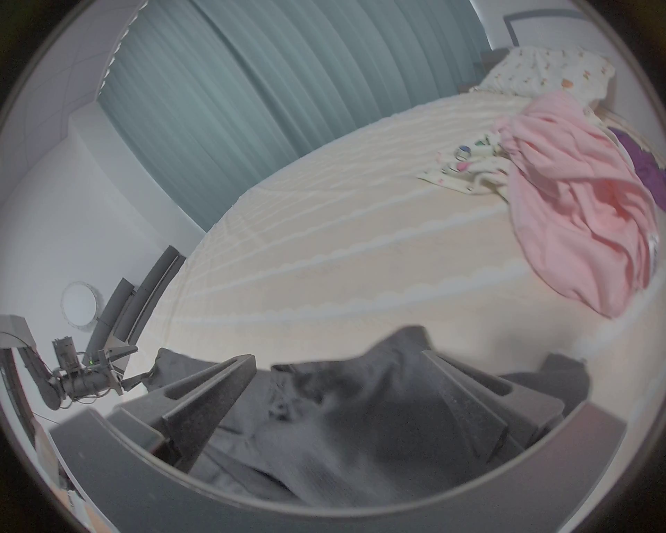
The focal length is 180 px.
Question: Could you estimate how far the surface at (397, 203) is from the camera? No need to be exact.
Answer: 23 cm

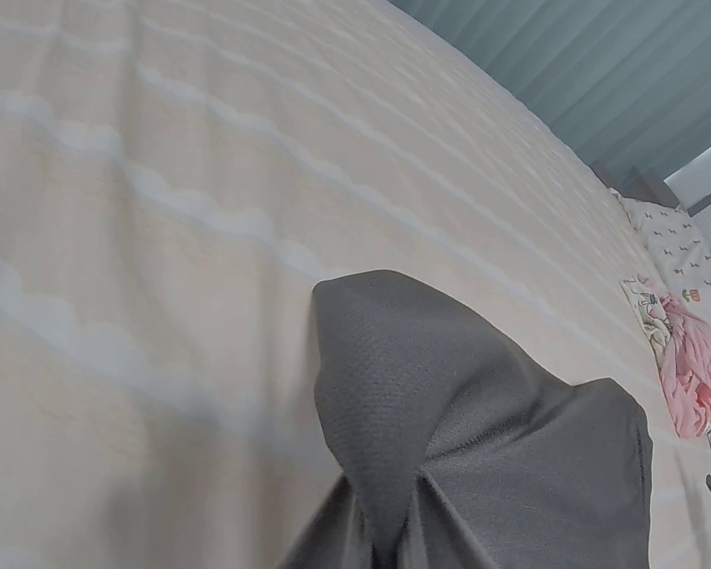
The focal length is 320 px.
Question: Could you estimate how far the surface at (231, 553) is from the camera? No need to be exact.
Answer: 8 cm

